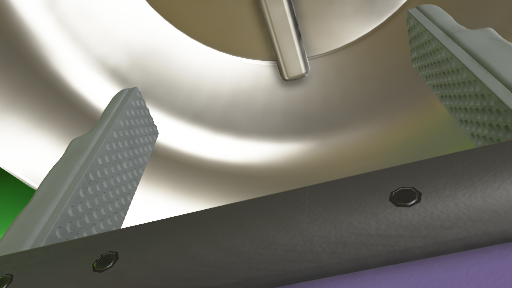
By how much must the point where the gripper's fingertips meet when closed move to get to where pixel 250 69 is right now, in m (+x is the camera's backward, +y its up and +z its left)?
(-0.151, 0.028, 0.011)

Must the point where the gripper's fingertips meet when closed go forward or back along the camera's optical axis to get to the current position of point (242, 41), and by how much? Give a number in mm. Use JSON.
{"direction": "forward", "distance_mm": 144}

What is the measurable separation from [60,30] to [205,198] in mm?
151

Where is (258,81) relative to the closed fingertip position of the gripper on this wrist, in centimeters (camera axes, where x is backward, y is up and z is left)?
(-15.3, 1.9, 0.5)

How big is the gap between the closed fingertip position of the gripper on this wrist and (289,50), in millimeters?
131

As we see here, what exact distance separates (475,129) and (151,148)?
4.74 inches

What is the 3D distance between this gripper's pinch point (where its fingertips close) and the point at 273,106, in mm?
155

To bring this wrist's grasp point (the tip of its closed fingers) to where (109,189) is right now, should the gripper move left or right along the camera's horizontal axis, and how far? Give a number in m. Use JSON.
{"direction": "left", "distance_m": 0.054}

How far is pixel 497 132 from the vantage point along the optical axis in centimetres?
10.6

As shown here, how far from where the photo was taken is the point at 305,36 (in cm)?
32.5

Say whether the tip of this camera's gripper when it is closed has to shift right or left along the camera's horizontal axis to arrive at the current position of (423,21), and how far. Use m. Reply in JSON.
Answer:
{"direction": "right", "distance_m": 0.051}

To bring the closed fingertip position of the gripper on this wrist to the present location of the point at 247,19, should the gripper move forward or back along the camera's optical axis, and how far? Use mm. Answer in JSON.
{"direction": "forward", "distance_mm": 136}

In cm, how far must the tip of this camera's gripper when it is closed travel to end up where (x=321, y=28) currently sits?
15.4

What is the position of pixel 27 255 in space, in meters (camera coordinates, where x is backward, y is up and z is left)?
(-0.084, -0.021, 0.043)

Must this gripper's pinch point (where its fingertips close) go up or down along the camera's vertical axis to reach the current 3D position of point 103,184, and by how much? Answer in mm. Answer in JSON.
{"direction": "down", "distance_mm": 41}

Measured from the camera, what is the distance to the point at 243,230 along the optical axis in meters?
0.072

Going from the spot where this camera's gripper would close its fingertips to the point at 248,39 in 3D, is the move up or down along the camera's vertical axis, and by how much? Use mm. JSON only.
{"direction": "up", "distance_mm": 49}

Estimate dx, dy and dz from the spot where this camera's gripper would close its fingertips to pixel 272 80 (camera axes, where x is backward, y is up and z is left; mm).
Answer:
(-152, 20, -6)

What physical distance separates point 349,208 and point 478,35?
9.0cm

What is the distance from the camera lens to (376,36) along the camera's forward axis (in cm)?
32.0
